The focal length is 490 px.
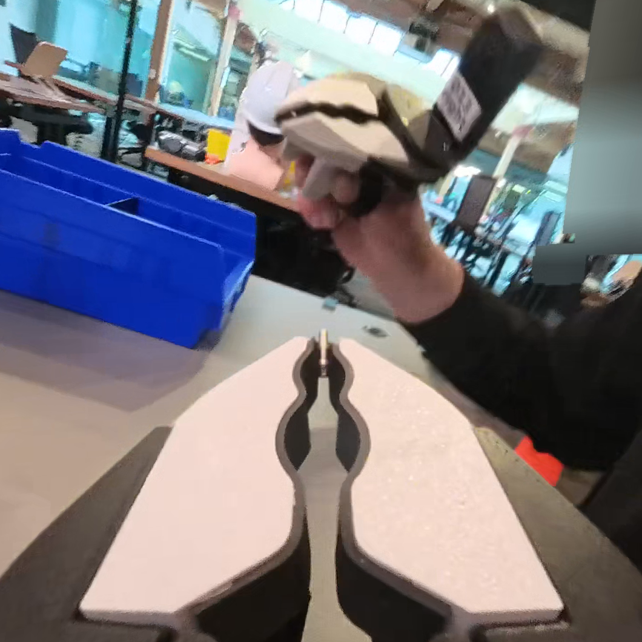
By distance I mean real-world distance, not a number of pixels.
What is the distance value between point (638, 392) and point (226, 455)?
1.391ft

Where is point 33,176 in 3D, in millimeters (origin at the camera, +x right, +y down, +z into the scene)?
(-330, -159, 589)

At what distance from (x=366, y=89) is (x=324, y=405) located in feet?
0.807

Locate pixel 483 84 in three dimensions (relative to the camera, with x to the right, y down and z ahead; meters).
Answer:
(0.108, -0.153, 0.348)

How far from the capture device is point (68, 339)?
395mm

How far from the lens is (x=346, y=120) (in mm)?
320

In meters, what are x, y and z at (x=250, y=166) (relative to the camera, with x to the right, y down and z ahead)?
(-0.254, -0.534, 1.838)

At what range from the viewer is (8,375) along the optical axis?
32.6 centimetres

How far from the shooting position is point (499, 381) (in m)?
0.490

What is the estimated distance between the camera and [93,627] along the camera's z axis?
57 millimetres

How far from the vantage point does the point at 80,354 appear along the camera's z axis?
38.1cm

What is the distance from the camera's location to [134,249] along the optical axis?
0.412 metres

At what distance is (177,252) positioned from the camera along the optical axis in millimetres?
410

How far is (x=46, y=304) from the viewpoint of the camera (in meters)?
0.440
